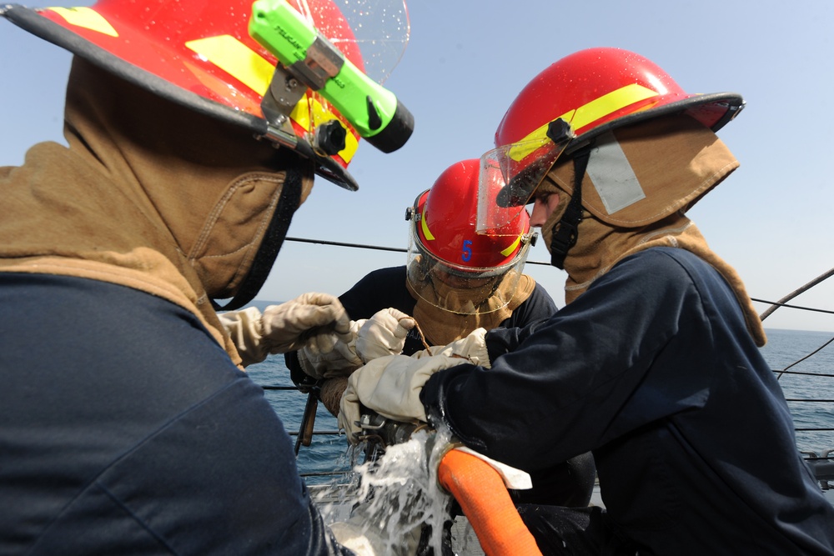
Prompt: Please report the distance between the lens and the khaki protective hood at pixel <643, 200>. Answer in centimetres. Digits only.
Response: 76.0

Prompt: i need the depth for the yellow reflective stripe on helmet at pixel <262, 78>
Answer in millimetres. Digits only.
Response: 538

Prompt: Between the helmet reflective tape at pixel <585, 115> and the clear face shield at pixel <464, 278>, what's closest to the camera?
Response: helmet reflective tape

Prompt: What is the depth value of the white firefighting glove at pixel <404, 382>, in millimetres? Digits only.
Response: 773

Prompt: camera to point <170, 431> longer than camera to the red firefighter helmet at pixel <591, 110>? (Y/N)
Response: N

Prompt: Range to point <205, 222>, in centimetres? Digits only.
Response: 52.7

